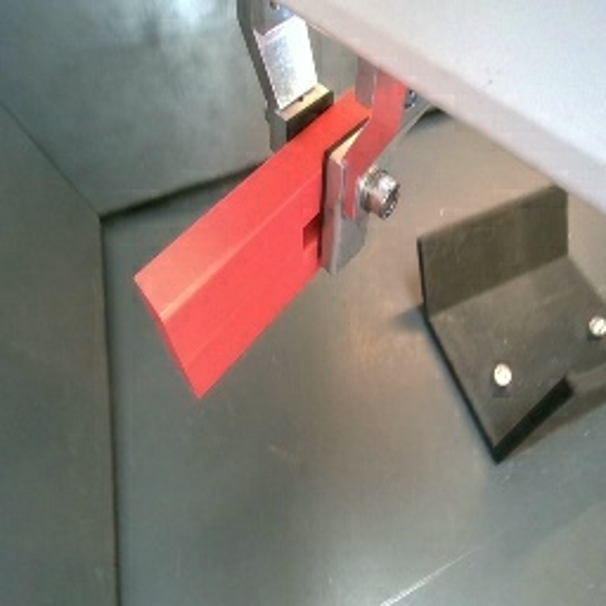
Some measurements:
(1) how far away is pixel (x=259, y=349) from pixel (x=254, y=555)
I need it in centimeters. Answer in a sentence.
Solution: Measured in 3D, the distance from pixel (x=254, y=555) to pixel (x=259, y=349) is 9.2 cm.
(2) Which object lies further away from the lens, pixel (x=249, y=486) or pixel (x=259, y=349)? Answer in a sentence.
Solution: Of the pair pixel (x=249, y=486) and pixel (x=259, y=349), the one farther out is pixel (x=259, y=349).
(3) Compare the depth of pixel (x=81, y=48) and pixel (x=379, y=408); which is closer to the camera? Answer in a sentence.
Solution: Of pixel (x=81, y=48) and pixel (x=379, y=408), the one in front from the camera's view is pixel (x=379, y=408).
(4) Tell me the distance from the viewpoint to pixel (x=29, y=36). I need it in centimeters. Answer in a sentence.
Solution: Relative to the camera, pixel (x=29, y=36) sits at a depth of 25.9 cm.
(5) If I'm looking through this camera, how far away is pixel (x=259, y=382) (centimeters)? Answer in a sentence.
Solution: From where the picture was taken, pixel (x=259, y=382) is about 23.4 cm away.
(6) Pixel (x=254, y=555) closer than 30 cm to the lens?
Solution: yes
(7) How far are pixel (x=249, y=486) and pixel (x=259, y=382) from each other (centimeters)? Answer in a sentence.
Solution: Between pixel (x=249, y=486) and pixel (x=259, y=382), the distance is 4.8 cm.
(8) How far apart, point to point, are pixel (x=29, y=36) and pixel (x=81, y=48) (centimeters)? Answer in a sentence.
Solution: The real-world distance between pixel (x=29, y=36) and pixel (x=81, y=48) is approximately 3.2 cm.
